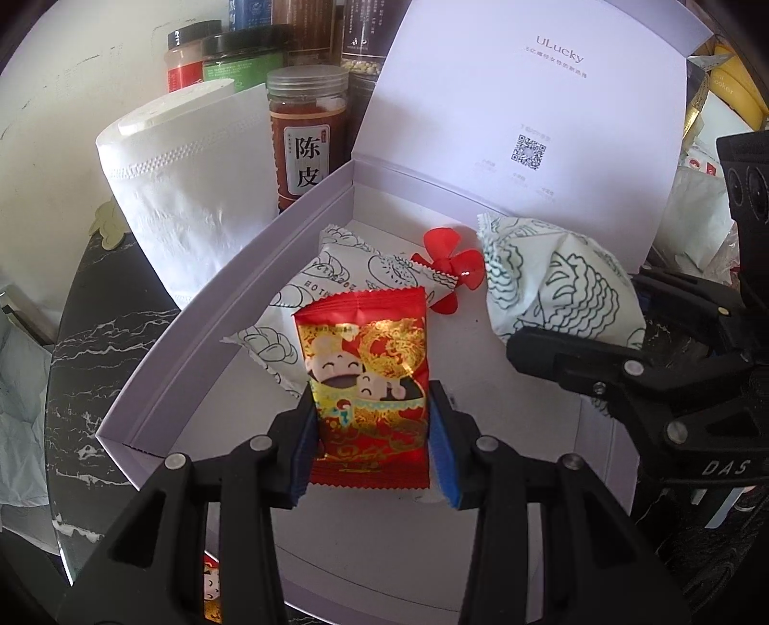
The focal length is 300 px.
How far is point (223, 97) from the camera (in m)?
0.093
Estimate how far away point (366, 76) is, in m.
0.176
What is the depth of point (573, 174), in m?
0.143
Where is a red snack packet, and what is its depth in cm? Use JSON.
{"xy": [364, 343], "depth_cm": 11.2}
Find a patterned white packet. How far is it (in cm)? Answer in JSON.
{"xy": [348, 263], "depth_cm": 15.0}
